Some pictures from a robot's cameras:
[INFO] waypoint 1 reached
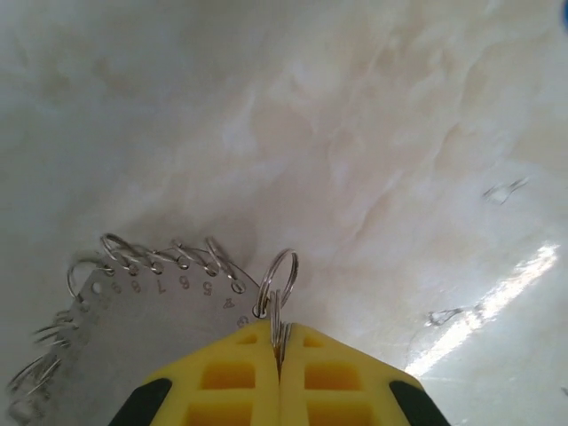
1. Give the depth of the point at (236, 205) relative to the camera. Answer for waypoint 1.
5.6 in.
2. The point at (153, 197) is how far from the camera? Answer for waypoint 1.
5.7 in.
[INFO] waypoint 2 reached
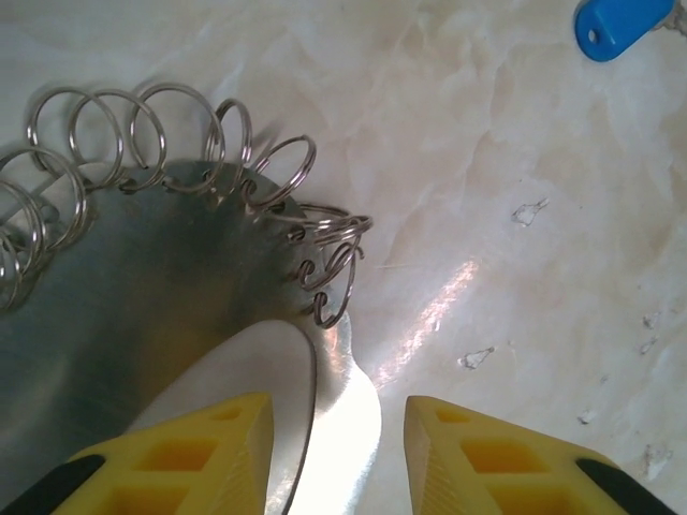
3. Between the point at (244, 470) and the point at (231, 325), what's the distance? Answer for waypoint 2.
1.9 in.
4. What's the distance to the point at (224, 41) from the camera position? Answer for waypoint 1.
5.6 in.
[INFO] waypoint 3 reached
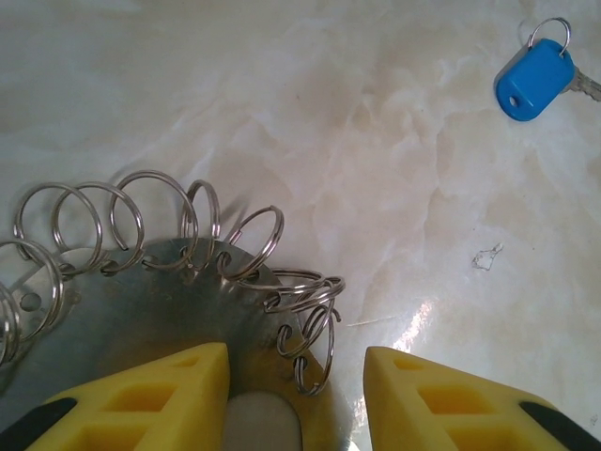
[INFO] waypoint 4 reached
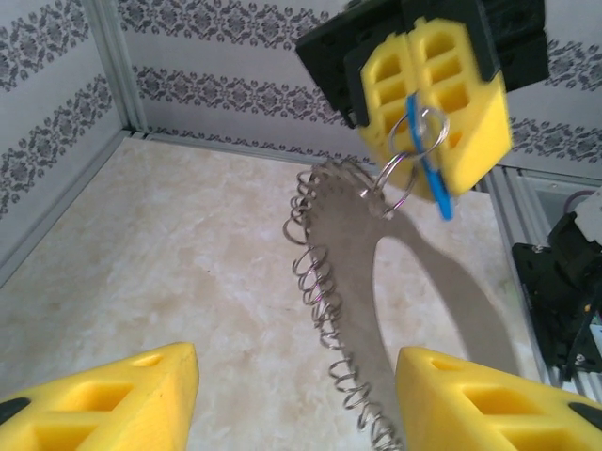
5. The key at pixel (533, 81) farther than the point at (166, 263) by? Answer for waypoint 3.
2.1 in.
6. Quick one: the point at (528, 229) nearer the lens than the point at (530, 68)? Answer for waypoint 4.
No.
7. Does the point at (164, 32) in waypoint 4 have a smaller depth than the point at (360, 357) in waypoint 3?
No.
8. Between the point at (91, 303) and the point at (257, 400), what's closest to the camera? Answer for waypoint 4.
The point at (257, 400).
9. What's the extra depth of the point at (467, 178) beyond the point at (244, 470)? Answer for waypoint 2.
2.6 in.
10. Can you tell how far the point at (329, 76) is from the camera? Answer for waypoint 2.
4.7 in.
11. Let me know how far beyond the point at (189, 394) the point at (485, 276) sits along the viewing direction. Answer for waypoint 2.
1.3 in.
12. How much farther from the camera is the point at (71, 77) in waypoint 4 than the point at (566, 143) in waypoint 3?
18.0 in.
